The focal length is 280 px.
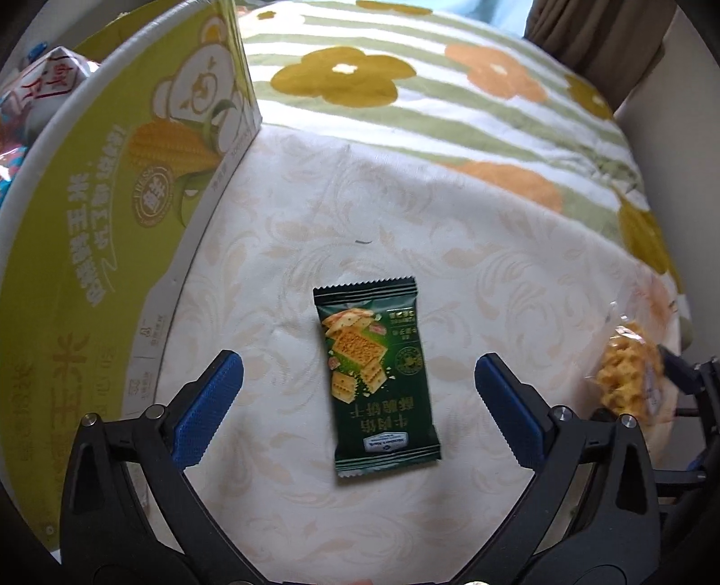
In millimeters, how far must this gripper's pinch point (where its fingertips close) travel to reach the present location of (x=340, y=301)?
23

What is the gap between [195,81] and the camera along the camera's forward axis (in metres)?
0.09

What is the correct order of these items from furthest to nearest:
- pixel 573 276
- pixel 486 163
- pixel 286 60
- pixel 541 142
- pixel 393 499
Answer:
pixel 286 60 → pixel 541 142 → pixel 486 163 → pixel 573 276 → pixel 393 499

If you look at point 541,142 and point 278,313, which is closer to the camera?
point 278,313

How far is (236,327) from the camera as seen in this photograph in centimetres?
13.6

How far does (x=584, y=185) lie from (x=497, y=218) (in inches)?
15.18

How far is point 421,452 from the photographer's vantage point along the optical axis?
0.373ft

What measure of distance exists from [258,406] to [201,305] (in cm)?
6.4

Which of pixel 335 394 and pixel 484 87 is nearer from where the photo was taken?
pixel 335 394

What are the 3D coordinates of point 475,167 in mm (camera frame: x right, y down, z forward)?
(161, -149, 344)

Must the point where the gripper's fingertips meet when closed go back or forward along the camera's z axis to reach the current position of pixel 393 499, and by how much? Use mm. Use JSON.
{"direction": "back", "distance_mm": 21}

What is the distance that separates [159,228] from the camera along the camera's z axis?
0.348 feet

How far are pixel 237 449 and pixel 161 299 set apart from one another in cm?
9.0

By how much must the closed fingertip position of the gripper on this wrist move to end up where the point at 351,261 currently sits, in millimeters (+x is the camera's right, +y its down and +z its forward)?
(-5, -42, 19)

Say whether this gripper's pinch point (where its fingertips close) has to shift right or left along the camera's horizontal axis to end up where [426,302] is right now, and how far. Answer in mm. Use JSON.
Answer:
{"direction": "right", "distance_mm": 36}

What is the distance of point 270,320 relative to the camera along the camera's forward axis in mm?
138

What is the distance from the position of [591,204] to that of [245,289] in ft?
1.66

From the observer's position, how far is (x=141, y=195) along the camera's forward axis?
86 mm

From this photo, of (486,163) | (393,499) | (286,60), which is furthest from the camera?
(286,60)

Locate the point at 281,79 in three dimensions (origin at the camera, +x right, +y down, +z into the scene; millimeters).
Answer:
(-165, -406, 460)

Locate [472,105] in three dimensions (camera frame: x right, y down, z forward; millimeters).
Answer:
(232, -349, 462)

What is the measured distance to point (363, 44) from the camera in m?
0.52

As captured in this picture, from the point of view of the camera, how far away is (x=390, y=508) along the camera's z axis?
10.7 cm

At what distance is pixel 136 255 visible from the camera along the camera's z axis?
0.305 ft

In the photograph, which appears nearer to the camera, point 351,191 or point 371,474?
point 371,474

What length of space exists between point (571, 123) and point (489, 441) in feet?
2.46

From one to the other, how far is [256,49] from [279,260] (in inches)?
28.89
